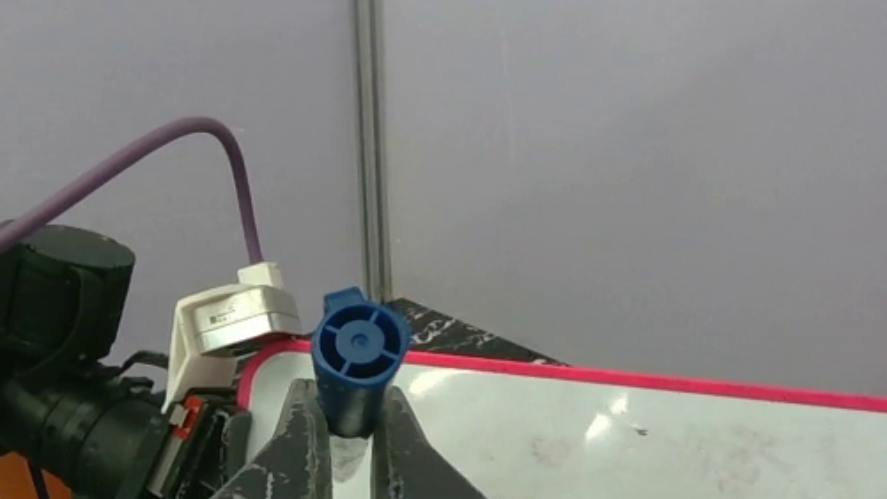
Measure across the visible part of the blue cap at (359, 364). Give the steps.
Physical size ≈ 1.3 cm
Endpoints: (312, 349), (394, 376)
Size in pixels = √((394 - 312)² + (376 - 349)²) = 86 px
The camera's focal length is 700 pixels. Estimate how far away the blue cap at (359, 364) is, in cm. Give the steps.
Depth = focal length · physical size / size in pixels = 700 · 1.3 / 86 = 10.6 cm
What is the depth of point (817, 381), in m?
0.617
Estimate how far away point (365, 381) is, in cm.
10.4
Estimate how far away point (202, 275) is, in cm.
85.6
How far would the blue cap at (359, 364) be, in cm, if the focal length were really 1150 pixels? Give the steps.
Depth = focal length · physical size / size in pixels = 1150 · 1.3 / 86 = 17.4 cm
